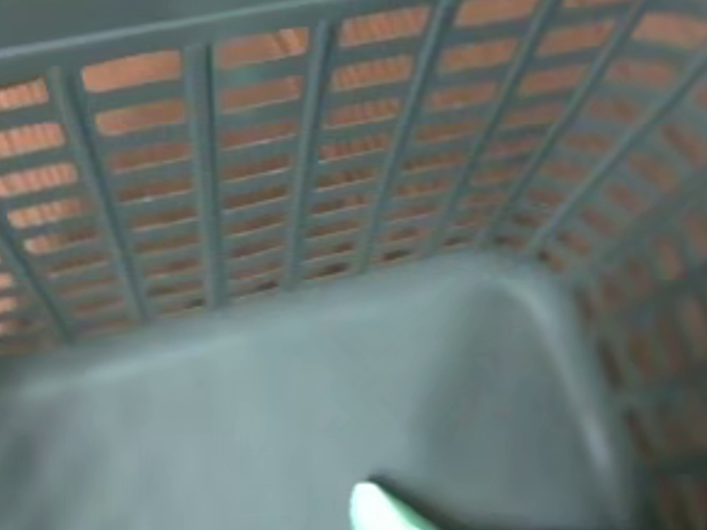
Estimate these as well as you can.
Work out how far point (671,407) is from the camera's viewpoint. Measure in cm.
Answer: 36.8 centimetres.
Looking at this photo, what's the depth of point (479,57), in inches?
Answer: 9.9 inches.
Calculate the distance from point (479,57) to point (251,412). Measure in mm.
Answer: 216 millimetres.
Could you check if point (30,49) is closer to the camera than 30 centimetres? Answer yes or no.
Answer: Yes.
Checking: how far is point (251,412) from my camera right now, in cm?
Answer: 39.1 centimetres.
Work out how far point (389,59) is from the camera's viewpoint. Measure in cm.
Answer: 23.8 centimetres.
